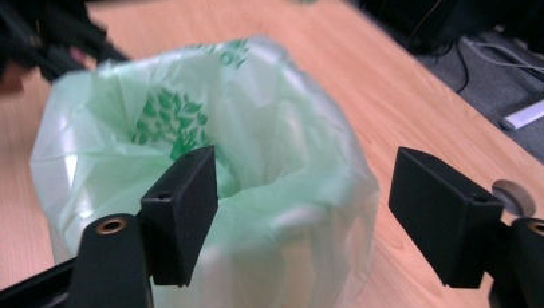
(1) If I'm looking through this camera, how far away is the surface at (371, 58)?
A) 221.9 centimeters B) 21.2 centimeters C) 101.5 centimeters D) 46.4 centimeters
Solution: D)
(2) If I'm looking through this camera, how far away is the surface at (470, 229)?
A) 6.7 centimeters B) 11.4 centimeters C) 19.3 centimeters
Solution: A)
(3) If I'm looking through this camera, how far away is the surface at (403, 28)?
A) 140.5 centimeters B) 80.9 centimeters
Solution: A)
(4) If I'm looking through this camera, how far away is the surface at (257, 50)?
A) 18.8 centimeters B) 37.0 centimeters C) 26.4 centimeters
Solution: A)
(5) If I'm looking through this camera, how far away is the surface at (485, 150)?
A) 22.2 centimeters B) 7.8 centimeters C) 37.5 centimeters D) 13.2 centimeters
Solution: C)
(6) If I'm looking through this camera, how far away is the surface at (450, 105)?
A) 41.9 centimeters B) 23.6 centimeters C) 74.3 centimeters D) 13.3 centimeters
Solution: A)
